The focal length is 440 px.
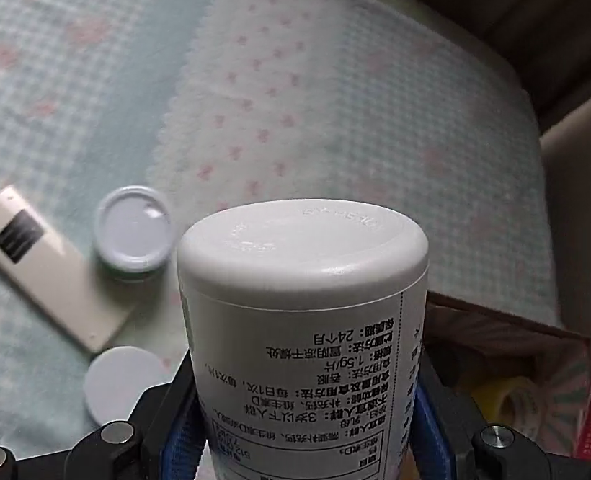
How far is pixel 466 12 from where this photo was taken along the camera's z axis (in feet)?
2.189

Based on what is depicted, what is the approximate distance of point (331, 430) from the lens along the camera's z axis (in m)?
0.081

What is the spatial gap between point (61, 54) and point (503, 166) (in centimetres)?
64.7

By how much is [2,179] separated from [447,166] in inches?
21.85

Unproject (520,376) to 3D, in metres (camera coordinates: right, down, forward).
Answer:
(0.278, 0.169, 0.480)

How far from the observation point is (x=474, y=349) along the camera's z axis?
0.479 metres

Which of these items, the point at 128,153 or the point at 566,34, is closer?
the point at 128,153

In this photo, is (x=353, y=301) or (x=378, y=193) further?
(x=378, y=193)

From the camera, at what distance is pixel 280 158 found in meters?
0.486

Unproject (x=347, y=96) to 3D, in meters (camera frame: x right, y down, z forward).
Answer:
(0.068, -0.190, 0.563)

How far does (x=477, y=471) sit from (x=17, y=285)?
0.371 meters

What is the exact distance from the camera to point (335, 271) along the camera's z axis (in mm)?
75

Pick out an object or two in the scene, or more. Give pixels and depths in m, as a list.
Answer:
- white bottle (303, 367): 0.078 m
- white remote (50, 267): 0.340 m
- white disc (122, 382): 0.324 m
- round lidded jar (133, 234): 0.342 m

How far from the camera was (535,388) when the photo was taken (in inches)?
18.17

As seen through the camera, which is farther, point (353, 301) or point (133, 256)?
point (133, 256)

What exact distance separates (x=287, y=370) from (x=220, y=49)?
1.629 feet

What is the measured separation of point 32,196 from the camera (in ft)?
1.161

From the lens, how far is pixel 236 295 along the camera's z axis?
7.7 cm
